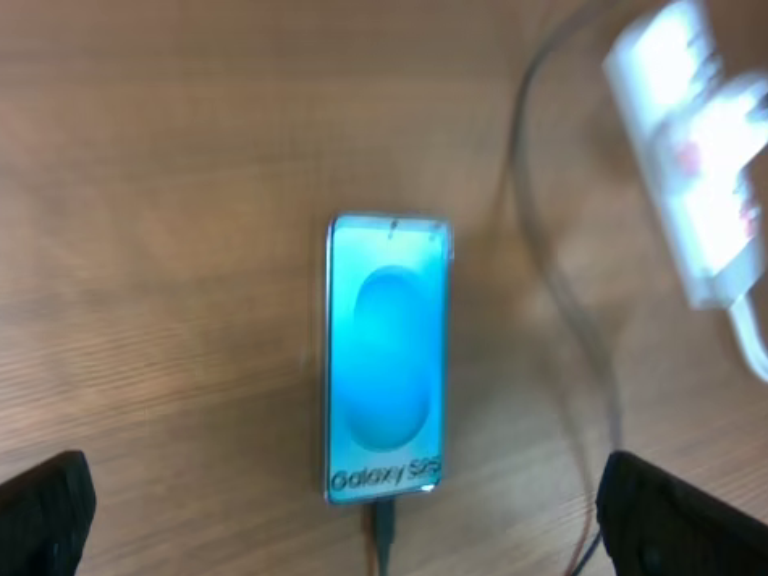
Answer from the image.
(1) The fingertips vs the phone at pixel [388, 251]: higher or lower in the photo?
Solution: In the photo, the fingertips appear lower than the phone at pixel [388, 251].
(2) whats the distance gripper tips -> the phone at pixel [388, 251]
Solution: I estimate 18.6 cm.
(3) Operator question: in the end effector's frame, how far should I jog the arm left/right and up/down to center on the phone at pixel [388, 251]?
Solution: You'd move 1.9 cm right and 2.8 cm down.
